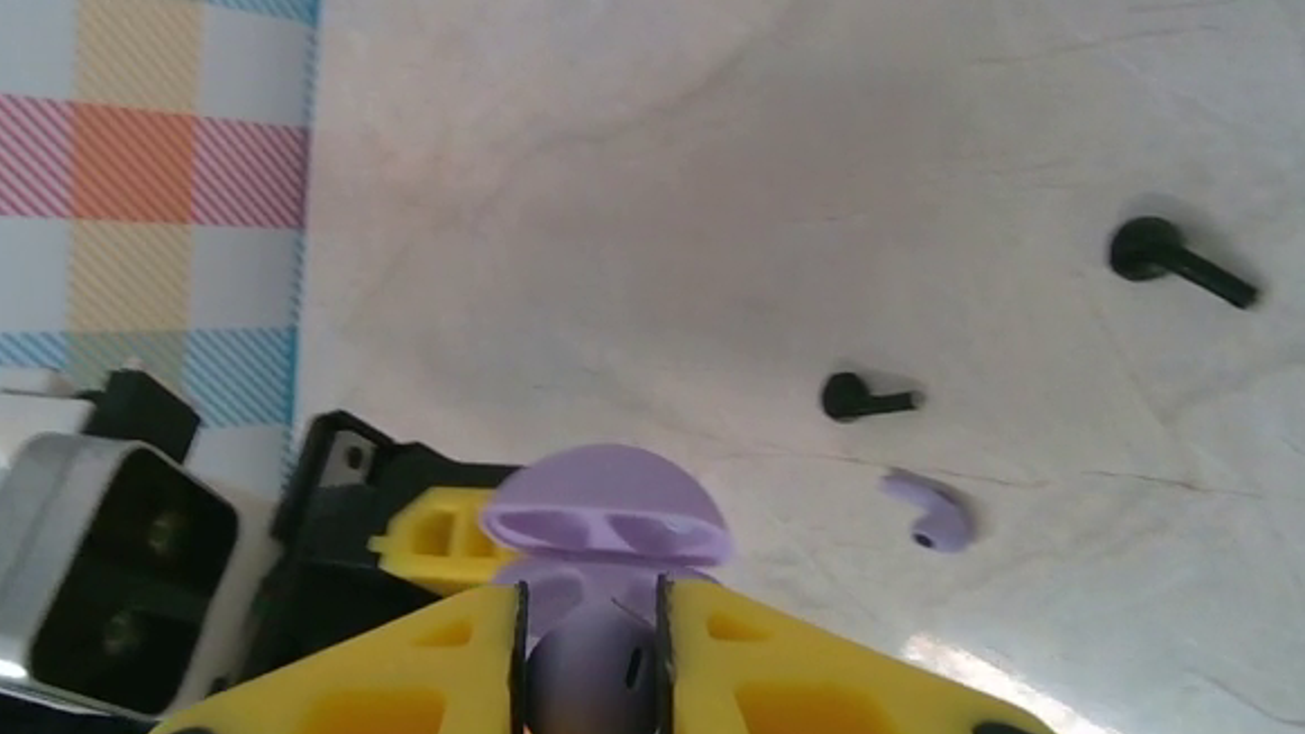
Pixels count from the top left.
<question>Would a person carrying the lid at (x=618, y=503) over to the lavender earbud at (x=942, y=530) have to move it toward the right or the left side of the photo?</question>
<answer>right</answer>
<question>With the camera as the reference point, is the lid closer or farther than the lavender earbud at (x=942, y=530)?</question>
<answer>closer</answer>
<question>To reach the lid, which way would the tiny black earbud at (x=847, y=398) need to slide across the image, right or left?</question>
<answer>left</answer>
